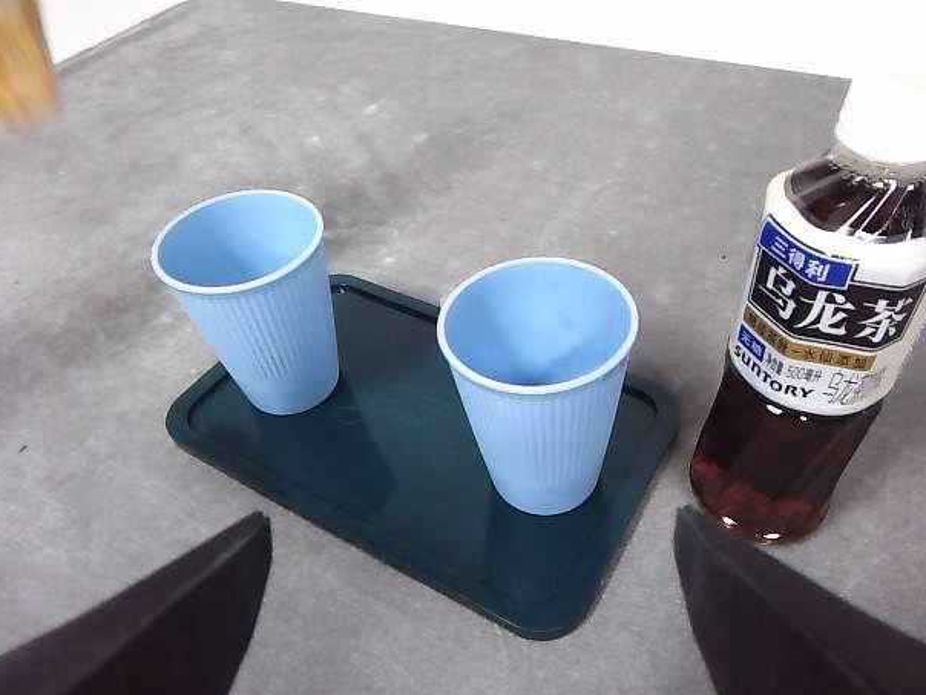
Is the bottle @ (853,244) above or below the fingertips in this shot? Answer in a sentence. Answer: The bottle @ (853,244) appears above the fingertips in the shot.
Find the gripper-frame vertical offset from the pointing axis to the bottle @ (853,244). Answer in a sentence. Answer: The up/down offset of the bottle @ (853,244) from the tool axis, in the gripper's own frame, is 3.0 centimetres up.
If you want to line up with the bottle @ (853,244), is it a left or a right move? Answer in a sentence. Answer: In the photo, the bottle @ (853,244) is found to the right of the gripper.
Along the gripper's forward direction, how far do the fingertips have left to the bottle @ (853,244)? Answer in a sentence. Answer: The forward distance from the fingertips along the gripper's axis to the bottle @ (853,244) is 10.5 centimetres.
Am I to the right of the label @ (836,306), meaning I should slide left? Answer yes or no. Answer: No
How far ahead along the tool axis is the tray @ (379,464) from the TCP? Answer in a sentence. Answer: Looking down the gripper's axis, the fingertips are behind the tray @ (379,464) by 22.0 centimetres.
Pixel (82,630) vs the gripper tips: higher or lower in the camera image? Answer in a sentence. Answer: In the camera image, pixel (82,630) appears lower than the gripper tips.
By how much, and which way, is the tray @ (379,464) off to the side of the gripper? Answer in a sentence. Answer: The lateral move that lines the hand up with the tray @ (379,464) is 5.0 centimetres to the left.
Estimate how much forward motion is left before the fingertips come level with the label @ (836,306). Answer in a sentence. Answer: Counting only the direction the gripper points, the label @ (836,306) is ahead of the jaw tips by 10.9 centimetres.
